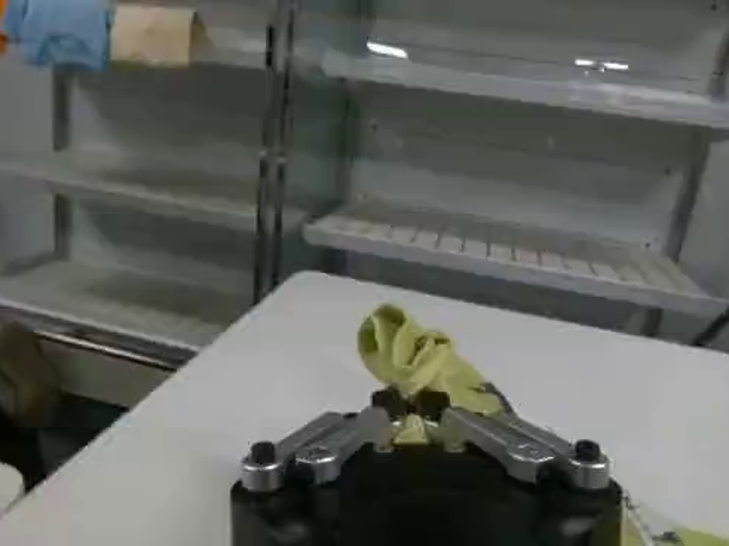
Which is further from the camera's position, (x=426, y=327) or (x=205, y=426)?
(x=426, y=327)

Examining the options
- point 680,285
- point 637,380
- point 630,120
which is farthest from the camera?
point 630,120

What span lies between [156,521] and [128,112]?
154.1cm

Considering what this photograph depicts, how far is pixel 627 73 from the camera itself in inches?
48.65

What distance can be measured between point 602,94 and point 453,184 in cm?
50.2

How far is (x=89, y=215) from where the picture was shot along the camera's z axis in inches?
62.55

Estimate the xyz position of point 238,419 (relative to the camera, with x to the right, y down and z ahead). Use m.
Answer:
(-0.090, 0.104, 0.350)

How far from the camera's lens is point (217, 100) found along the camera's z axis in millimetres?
1452

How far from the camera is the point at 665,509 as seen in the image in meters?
0.313

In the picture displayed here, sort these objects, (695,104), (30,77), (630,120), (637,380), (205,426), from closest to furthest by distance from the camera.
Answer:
(205,426), (637,380), (695,104), (630,120), (30,77)

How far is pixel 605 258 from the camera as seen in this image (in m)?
1.166

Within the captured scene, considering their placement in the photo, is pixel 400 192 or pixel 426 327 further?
pixel 400 192

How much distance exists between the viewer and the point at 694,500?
12.84 inches

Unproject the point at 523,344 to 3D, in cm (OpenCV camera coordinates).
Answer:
(17.3, 7.8, 52.7)

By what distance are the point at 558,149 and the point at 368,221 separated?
0.549m

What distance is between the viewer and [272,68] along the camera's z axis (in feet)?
3.070

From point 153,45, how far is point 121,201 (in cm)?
35.9

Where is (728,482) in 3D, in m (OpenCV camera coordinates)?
(0.268, 0.155, 0.347)

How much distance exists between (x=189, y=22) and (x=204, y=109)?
40.3 cm

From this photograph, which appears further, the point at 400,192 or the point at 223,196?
the point at 400,192

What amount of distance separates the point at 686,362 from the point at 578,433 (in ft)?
0.795

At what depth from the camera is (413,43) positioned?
4.358 feet

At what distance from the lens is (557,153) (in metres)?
1.292
